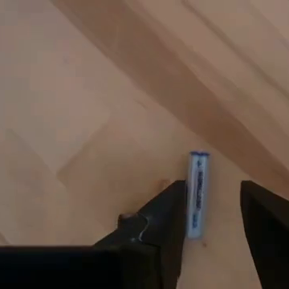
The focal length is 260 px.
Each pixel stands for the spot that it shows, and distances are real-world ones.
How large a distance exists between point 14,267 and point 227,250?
0.118 metres

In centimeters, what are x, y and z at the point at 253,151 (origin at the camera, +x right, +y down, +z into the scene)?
(5.6, 0.3, 12.7)

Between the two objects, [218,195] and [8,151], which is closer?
[218,195]

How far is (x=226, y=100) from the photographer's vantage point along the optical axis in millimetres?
130

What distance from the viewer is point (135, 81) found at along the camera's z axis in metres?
0.140

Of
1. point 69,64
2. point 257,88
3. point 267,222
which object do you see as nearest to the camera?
point 267,222

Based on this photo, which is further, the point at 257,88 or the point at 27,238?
the point at 27,238

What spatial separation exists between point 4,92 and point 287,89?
0.152 metres

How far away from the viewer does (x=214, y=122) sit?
0.431 ft

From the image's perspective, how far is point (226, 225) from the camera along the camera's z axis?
131 mm

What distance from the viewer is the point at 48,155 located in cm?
15.2

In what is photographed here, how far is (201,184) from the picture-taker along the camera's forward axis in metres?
0.131

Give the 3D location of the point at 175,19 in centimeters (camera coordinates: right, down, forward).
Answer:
(1.6, -6.5, 13.5)

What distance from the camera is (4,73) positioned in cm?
15.7

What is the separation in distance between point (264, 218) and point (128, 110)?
0.090 m

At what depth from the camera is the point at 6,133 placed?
0.157 meters

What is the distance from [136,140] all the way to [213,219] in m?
0.058

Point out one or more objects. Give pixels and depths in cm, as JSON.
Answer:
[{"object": "battery", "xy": [197, 195], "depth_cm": 13.1}]
